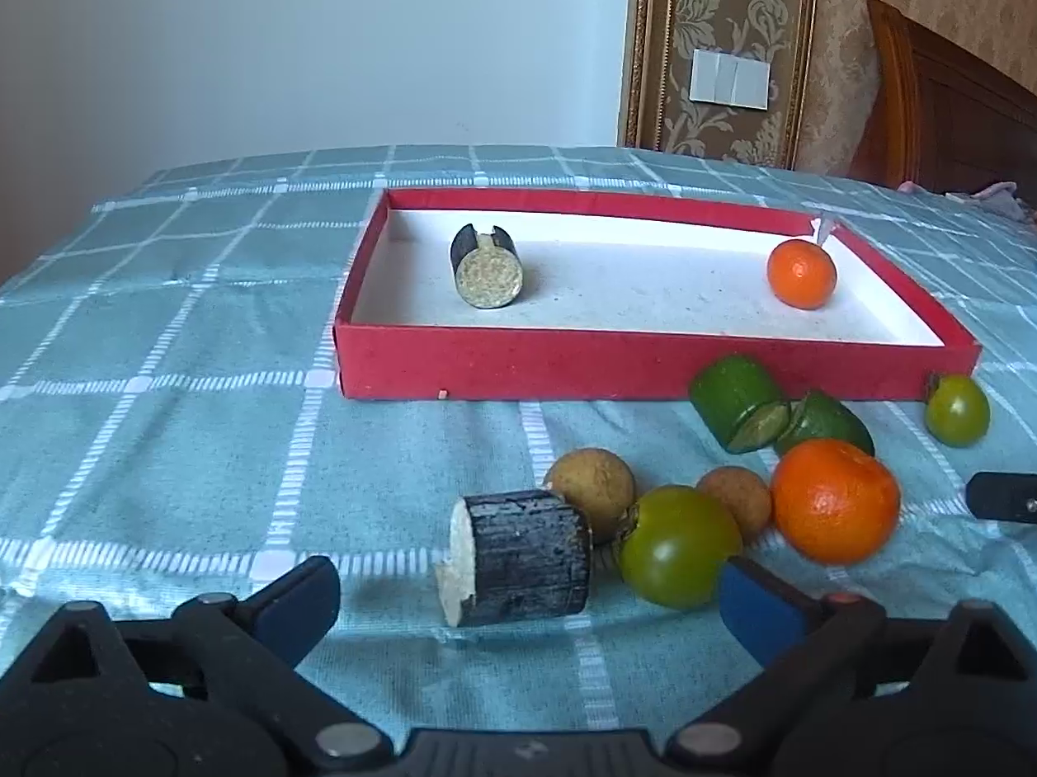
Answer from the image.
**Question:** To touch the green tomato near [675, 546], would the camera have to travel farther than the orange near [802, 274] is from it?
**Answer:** no

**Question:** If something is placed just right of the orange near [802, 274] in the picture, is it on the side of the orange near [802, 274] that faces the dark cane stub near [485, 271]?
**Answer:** no

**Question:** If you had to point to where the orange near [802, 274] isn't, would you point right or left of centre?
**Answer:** left

